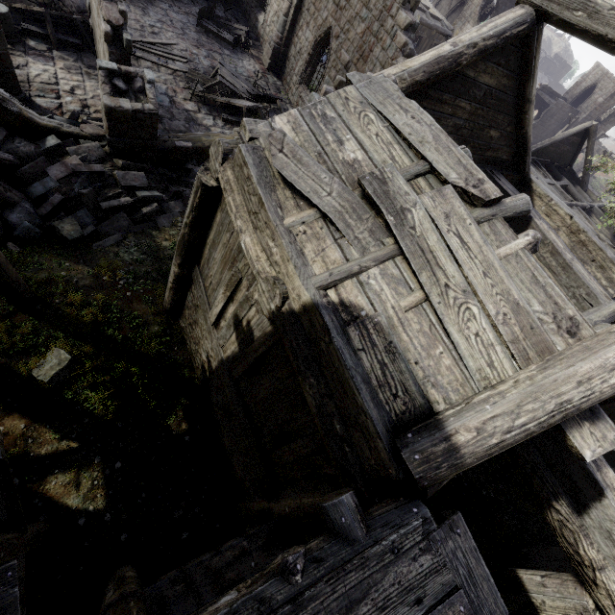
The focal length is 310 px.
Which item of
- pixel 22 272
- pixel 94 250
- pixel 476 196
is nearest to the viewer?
pixel 476 196

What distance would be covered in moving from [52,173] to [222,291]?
7452 mm

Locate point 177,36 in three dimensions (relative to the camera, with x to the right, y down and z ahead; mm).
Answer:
(-6934, -14456, 16375)

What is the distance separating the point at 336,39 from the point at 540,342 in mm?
17191

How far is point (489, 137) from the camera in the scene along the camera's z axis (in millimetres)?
6949

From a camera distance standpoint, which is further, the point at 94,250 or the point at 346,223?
the point at 94,250

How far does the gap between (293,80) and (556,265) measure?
57.4 feet

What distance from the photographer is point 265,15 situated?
19.2 meters

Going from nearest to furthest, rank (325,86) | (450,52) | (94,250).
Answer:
(450,52) → (94,250) → (325,86)

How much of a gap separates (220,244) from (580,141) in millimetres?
30298

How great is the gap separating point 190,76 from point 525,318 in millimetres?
17653

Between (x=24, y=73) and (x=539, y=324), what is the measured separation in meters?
17.0

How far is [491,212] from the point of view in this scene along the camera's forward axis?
3498mm

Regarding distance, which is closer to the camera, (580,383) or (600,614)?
(580,383)

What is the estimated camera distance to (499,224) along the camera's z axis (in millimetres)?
3496

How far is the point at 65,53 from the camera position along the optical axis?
12281 millimetres

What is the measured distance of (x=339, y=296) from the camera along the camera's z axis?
3.32 metres

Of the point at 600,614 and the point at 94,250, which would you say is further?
the point at 94,250

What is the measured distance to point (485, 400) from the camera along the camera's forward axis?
8.43 feet

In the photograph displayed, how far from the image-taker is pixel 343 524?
2.32 m

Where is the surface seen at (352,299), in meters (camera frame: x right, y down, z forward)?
(0.48, -0.09, 3.29)

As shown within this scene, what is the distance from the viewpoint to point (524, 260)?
3316 millimetres

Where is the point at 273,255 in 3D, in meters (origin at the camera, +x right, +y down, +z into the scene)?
(-0.41, -0.64, 3.74)
